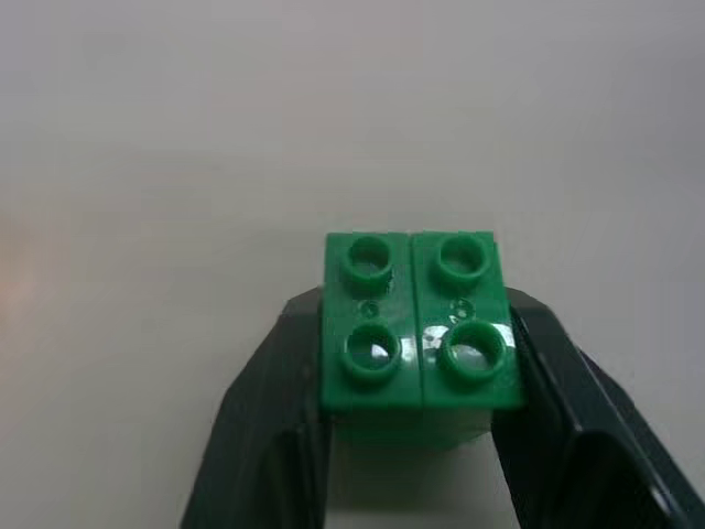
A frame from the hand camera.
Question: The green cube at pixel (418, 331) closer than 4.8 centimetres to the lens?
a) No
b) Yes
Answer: a

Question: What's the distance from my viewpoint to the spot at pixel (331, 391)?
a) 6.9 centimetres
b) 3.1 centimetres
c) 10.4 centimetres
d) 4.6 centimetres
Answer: a

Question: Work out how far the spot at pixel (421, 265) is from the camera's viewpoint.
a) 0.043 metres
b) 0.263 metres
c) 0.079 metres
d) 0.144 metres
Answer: c

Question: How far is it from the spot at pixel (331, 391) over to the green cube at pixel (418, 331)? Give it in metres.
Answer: 0.018 metres.

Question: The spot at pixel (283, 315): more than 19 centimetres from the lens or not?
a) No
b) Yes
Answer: a

